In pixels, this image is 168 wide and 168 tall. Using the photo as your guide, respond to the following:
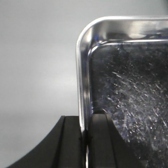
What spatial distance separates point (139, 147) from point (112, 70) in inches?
2.42

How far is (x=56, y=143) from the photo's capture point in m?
0.078

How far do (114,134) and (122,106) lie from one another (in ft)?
0.168

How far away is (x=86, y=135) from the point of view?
0.322 feet

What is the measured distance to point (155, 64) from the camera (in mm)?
143

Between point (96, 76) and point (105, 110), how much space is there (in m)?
0.028

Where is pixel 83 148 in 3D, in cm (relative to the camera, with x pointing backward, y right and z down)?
(-9.1, 0.0, 3.3)

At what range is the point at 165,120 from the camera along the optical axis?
0.136 metres

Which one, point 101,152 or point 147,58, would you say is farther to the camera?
point 147,58

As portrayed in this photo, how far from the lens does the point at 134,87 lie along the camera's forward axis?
0.457 ft

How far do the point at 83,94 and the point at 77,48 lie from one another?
0.171ft

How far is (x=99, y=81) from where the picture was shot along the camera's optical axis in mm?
139

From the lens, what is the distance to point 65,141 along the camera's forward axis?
82 mm

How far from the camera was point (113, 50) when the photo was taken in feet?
0.472

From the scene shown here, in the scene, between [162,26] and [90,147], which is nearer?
[90,147]

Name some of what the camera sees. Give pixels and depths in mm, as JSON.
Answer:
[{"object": "silver tray", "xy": [143, 104], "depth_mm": 137}]

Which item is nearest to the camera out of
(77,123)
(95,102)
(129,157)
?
(129,157)

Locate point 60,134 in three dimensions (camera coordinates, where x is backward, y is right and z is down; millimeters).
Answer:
(-84, -11, 24)
